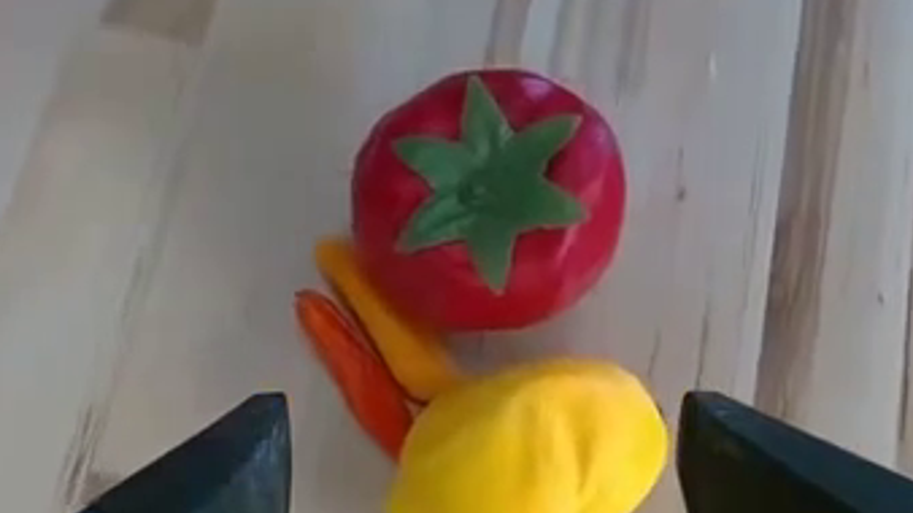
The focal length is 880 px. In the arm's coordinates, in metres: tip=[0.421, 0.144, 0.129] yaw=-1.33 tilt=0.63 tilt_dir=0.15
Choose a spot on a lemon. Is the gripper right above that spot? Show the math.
Lemon: at (525, 463)
Going straight down, the gripper lands at: (436, 472)
Gap right in the image ~ 0.019 m
Gap up in the image ~ 0.002 m
Image right, in the arm's axes = (cos(yaw), sin(yaw)) = (cos(-1.33), sin(-1.33)) = (0.238, -0.971)
Image up, in the arm's axes = (-sin(yaw), cos(yaw)) = (0.971, 0.238)
Move = gap right * image right + gap up * image up = 0.019 * (0.238, -0.971) + 0.002 * (0.971, 0.238) = (0.006, -0.018) m
Goal = tip + move = (0.421, 0.144) + (0.006, -0.018) = (0.427, 0.126) m
Distance to move = sqrt(0.006**2 + (-0.018)**2) = 0.019 m
Lined up (within 0.02 m)? 0.019 < 0.02, so yes
